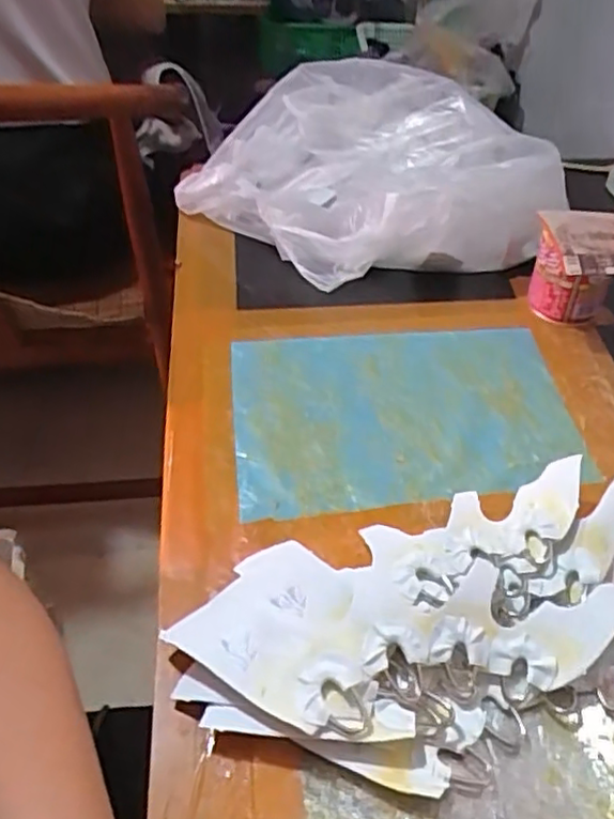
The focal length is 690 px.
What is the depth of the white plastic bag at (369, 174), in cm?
62.9
